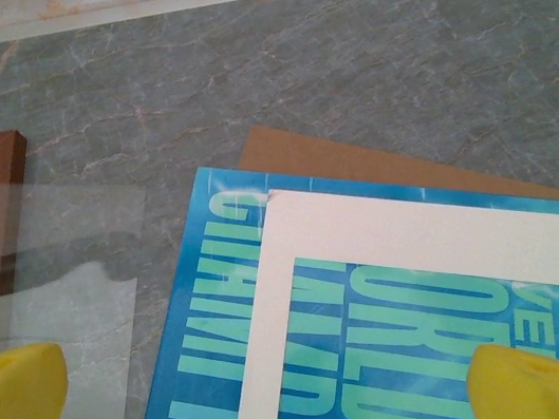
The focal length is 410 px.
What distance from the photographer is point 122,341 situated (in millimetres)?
284

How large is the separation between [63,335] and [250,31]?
0.294m

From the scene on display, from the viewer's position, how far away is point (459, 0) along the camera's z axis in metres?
0.370

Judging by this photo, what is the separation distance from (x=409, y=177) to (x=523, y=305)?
11.4 cm

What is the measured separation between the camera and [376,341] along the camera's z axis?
10.74 inches

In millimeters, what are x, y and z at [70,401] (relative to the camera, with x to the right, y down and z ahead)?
(-141, 130, 272)

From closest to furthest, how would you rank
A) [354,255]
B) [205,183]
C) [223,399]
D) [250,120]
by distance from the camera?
[223,399] < [354,255] < [205,183] < [250,120]

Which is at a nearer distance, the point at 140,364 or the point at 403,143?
the point at 140,364

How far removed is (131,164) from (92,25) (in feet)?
0.526

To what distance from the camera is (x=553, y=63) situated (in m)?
0.341

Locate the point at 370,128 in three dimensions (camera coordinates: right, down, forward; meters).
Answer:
(0.072, -0.065, 0.330)

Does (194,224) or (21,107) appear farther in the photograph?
(21,107)

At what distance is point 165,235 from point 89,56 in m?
0.195

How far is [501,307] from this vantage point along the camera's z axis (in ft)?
0.905

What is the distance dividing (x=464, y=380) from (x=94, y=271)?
0.265 m

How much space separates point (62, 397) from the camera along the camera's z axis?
9.3 centimetres

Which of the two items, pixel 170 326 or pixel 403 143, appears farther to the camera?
pixel 403 143

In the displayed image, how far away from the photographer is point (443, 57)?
349 millimetres

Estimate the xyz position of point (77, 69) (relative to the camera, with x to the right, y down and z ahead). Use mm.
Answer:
(-184, -128, 369)

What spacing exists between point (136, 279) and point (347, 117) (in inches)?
8.08

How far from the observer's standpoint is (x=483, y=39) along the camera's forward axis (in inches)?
13.92

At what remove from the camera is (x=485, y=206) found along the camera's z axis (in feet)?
0.984

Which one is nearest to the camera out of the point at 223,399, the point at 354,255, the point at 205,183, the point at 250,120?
the point at 223,399
